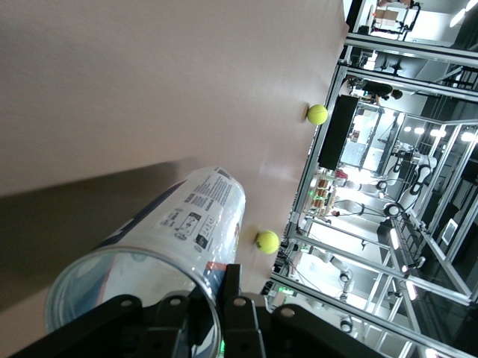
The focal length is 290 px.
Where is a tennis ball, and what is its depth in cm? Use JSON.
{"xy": [267, 242], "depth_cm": 83.0}
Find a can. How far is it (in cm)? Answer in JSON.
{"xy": [178, 245], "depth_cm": 13.9}
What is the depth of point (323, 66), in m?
1.006
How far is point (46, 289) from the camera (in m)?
0.199
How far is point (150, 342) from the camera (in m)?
0.088
